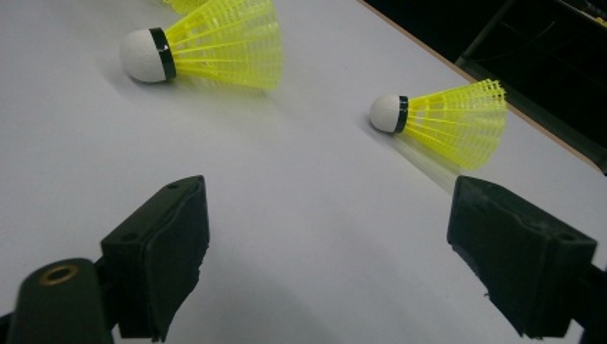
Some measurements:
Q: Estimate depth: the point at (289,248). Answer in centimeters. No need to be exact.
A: 14 cm
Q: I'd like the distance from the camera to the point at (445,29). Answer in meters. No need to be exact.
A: 1.45 m
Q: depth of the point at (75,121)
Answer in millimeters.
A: 141 mm
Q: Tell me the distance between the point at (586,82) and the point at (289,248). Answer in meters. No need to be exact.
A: 1.74 m
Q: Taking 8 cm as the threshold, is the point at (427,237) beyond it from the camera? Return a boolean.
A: True
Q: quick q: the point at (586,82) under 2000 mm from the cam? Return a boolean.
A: True
